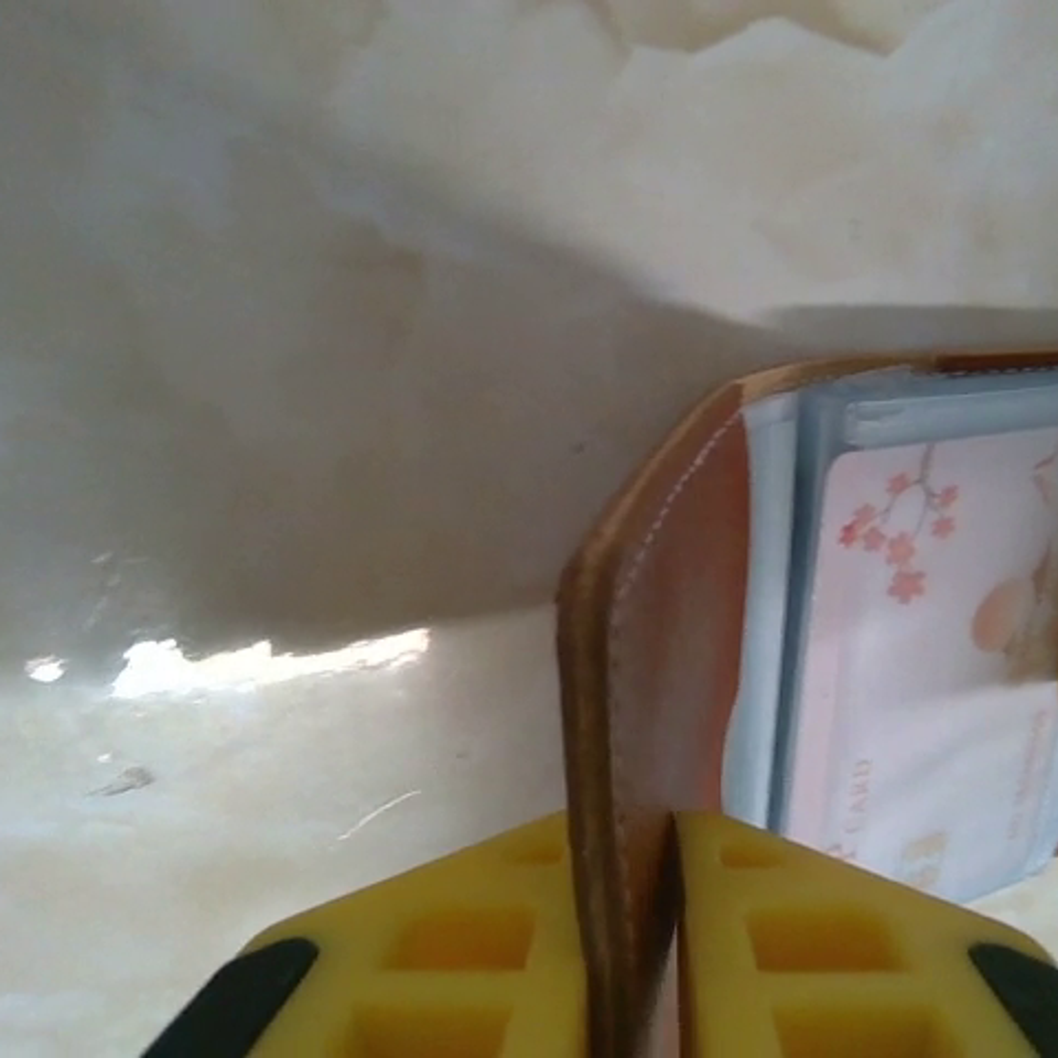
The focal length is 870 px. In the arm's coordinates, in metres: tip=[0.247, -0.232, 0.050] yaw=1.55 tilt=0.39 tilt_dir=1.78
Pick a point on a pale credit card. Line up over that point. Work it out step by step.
Pale credit card: at (937, 629)
Spot straight below the gripper: (546, 682)
Error right in the image ≈ 0.054 m
Error up in the image ≈ 0.007 m
Image right, in the arm's axes = (cos(yaw), sin(yaw)) = (cos(1.55), sin(1.55)) = (0.021, 1.000)
Image up, in the arm's axes = (-sin(yaw), cos(yaw)) = (-1.000, 0.021)
Move = error right × image right + error up × image up = 0.054 × (0.021, 1.000) + 0.007 × (-1.000, 0.021) = (-0.006, 0.054) m
Goal = tip + move = (0.247, -0.232) + (-0.006, 0.054) = (0.241, -0.178) m
Distance to move = √((-0.006)² + 0.054²) = 0.054 m
Lined up already (within 0.02 m)? 0.054 ≥ 0.02, so no
